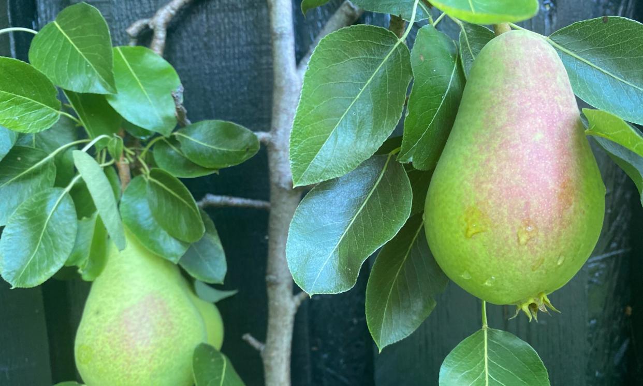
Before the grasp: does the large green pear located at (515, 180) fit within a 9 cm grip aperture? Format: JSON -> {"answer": true}
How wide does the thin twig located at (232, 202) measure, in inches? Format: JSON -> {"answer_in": 0.2}
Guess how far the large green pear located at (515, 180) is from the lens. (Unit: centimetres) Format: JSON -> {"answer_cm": 20.1}
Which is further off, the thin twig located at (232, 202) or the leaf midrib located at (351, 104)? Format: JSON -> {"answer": "thin twig"}
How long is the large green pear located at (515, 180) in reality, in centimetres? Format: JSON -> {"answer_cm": 10.1}
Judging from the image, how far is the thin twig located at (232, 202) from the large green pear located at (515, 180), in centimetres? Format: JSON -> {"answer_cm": 20.4}
